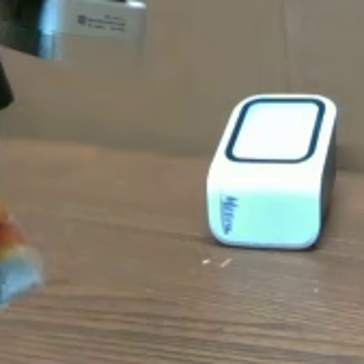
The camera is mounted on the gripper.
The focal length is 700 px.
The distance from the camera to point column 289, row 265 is 0.513 m.
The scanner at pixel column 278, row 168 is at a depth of 0.525 m.
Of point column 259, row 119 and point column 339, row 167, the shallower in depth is point column 259, row 119.
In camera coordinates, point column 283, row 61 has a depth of 0.666 m.
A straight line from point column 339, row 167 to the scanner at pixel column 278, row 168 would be 0.172 m long.
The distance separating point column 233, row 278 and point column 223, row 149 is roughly 0.109 m.
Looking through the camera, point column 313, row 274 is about 0.495 m away.
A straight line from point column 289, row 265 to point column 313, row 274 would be 0.024 m long.
